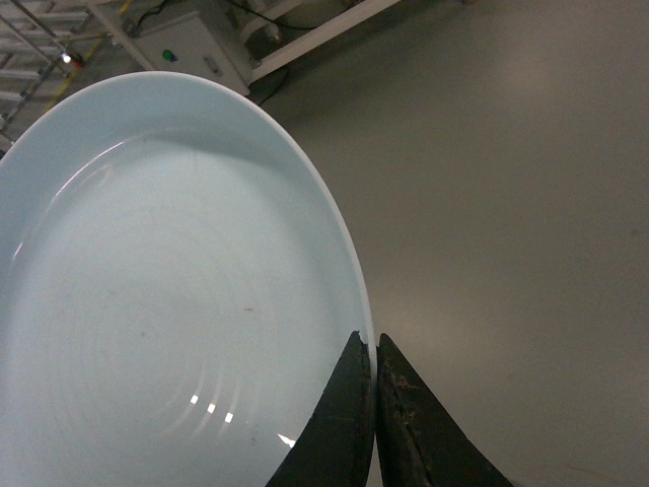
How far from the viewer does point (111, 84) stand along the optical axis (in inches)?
5.39

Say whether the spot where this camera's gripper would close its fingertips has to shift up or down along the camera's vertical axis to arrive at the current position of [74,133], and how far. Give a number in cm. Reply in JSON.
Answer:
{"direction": "up", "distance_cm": 6.8}

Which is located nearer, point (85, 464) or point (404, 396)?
point (404, 396)

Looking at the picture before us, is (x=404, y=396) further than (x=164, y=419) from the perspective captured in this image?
No

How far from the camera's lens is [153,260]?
5.62 inches

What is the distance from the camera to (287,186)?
0.123m

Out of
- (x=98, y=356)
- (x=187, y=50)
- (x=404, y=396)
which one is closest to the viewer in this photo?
(x=404, y=396)

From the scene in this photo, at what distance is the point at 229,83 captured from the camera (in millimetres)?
1399

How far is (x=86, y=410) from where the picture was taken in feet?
0.467

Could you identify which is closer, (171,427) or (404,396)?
(404,396)

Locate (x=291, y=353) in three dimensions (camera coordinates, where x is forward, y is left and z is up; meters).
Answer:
(0.118, 0.011, -0.029)

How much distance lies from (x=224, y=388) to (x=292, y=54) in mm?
1560

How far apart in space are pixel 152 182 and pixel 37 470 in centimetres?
10.9

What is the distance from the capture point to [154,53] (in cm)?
131.0

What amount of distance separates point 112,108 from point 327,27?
148.5cm

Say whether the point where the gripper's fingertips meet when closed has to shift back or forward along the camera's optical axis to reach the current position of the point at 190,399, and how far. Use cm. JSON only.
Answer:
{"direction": "forward", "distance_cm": 2.5}

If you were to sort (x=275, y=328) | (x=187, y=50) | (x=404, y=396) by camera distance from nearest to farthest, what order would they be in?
1. (x=404, y=396)
2. (x=275, y=328)
3. (x=187, y=50)

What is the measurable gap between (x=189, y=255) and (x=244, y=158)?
1.48 inches

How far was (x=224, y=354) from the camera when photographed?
12.6cm

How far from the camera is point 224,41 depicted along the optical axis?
4.377 feet

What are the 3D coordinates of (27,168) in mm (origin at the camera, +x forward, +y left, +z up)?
(153, 114, 32)

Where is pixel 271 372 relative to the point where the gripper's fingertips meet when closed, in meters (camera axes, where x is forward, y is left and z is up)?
(0.018, 0.026, -0.012)

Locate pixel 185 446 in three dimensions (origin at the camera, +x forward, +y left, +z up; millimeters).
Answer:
(124, 44, -59)

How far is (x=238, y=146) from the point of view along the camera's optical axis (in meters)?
0.132

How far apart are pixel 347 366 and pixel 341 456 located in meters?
0.022

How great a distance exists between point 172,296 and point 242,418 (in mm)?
47

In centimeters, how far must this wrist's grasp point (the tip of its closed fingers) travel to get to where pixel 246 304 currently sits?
4.4
